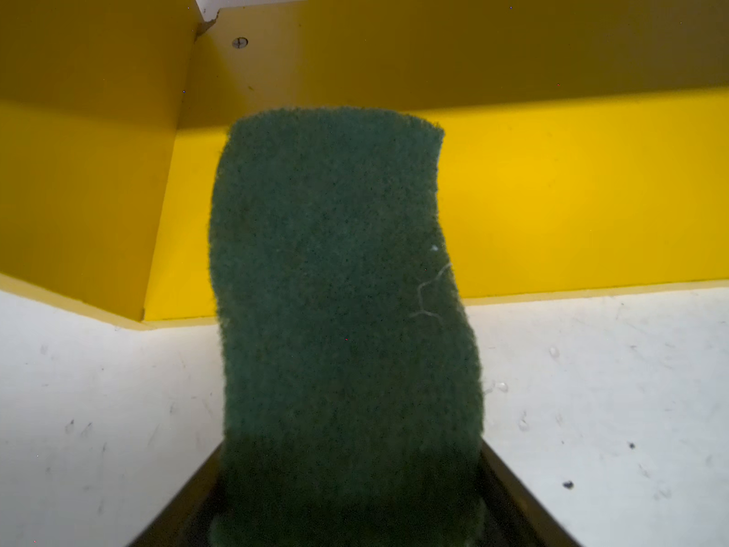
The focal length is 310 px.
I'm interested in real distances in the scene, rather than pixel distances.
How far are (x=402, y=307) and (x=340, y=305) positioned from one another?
1.5 centimetres

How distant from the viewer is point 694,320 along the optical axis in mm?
145

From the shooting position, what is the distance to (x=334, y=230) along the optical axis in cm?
8.3

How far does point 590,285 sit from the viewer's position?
0.140 metres

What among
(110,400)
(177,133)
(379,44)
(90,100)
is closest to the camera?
(90,100)

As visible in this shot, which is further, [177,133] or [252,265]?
[177,133]

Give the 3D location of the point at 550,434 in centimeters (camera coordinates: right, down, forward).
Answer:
(7.4, 6.0, 12.8)

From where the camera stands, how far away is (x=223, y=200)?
0.088m

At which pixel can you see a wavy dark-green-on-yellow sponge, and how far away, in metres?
(340,284), 0.079 metres

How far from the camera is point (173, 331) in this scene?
140 millimetres

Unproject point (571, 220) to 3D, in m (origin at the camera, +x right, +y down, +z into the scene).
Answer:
(0.096, -0.023, 0.149)

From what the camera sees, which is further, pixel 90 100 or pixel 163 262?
pixel 163 262

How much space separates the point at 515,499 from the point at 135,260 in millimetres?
154

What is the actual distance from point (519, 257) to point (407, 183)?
80 millimetres

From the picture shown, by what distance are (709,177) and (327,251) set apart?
19.4 cm

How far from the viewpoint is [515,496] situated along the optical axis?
0.229 ft

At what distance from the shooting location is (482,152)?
0.161 m

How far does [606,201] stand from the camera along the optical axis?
0.152 m
